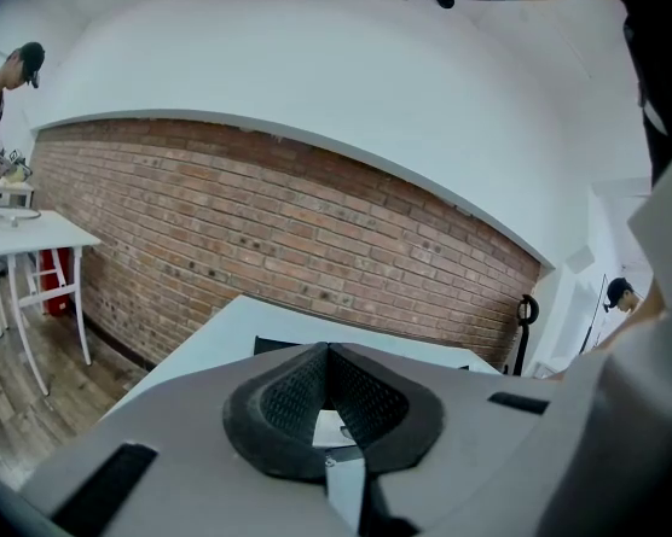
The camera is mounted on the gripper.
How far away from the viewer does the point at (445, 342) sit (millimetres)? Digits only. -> 891
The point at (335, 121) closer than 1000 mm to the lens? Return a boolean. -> true
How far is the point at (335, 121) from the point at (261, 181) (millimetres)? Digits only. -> 372
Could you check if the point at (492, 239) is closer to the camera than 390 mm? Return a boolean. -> false
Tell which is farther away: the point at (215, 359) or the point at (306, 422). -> point at (215, 359)
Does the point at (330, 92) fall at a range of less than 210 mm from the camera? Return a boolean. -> false
